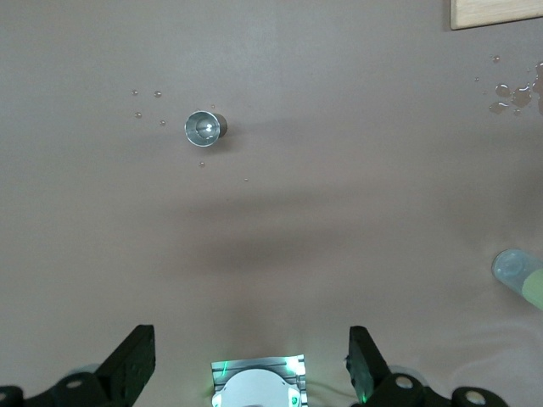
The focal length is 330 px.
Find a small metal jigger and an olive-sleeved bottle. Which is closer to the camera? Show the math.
Small metal jigger: pixel (205, 128), depth ≈ 44.8 cm
Olive-sleeved bottle: pixel (522, 275), depth ≈ 58.7 cm
Depths: 44.8 < 58.7
Closer: small metal jigger
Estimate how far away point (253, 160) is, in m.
0.573
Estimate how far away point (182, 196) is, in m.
0.586
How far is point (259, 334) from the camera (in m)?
0.670
